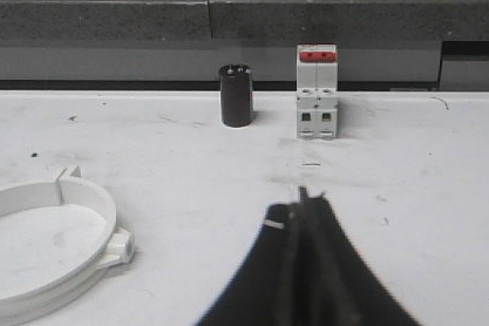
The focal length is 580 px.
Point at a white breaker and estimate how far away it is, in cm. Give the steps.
Position in the image: (317, 93)
Opposite edges: (317, 45), (317, 137)
Apparent size = 137 - 45 = 92 px
Physical size ≈ 8.0 cm
Distance from the camera = focal length · physical size / apparent size = 580 · 8.0 / 92 = 50.4 cm
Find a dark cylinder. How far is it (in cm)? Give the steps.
Position in the image: (233, 95)
Opposite edges: (234, 63), (238, 126)
Apparent size = √((238 - 234)² + (126 - 63)²) = 63 px
Physical size ≈ 5.7 cm
Distance from the camera = focal length · physical size / apparent size = 580 · 5.7 / 63 = 52.5 cm
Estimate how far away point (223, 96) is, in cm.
51.6
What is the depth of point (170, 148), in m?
0.497
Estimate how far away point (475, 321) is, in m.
0.325
